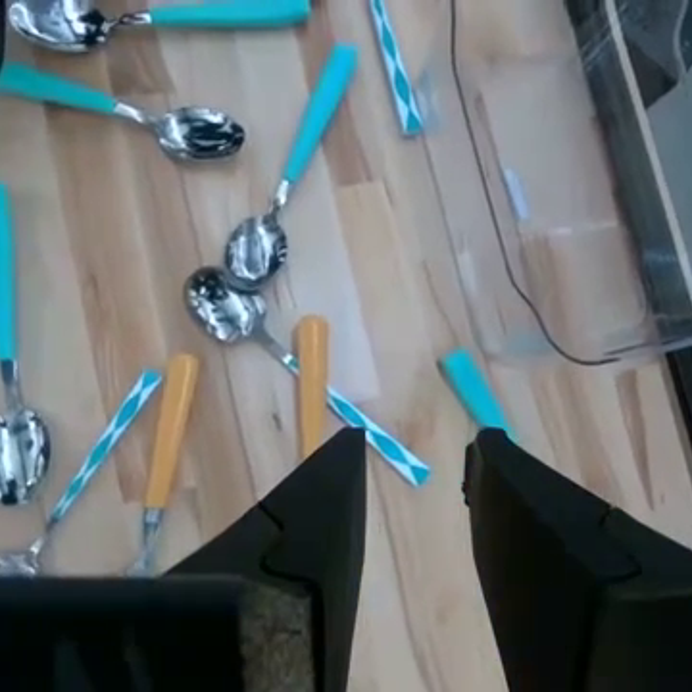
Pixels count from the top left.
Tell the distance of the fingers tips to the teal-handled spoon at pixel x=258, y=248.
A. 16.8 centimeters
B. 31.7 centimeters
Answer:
B
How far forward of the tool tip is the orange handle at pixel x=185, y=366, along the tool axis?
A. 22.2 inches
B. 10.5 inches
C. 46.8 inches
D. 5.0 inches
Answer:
B
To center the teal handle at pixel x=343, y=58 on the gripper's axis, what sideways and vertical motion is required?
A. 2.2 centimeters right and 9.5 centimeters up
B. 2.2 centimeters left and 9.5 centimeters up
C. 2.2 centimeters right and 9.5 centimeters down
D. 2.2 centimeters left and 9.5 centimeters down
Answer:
B
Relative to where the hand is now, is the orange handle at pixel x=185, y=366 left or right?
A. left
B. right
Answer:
A
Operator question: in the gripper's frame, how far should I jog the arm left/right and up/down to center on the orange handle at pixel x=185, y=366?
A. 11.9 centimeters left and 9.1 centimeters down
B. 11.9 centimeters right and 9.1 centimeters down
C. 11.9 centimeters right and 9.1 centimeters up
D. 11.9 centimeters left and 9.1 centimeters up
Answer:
A
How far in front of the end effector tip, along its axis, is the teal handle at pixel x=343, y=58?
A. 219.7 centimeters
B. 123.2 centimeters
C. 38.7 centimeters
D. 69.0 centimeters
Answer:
C
